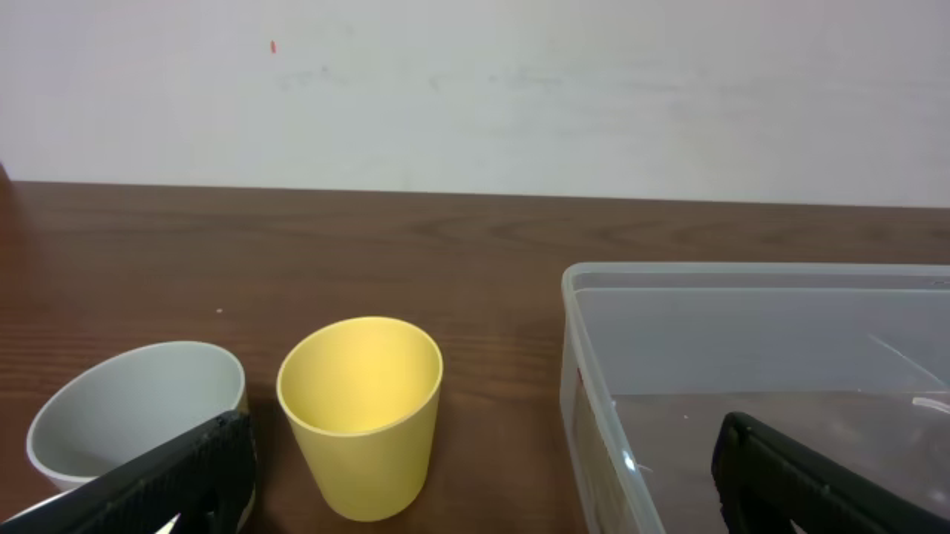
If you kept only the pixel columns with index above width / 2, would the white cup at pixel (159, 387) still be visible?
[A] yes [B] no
[B]
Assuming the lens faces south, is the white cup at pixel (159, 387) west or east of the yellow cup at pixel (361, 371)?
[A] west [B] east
[B]
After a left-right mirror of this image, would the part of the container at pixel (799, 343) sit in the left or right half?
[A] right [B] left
[B]
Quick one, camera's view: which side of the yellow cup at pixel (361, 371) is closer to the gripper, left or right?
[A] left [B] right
[B]
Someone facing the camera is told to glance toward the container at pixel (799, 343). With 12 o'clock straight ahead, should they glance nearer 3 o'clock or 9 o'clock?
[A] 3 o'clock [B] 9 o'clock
[B]
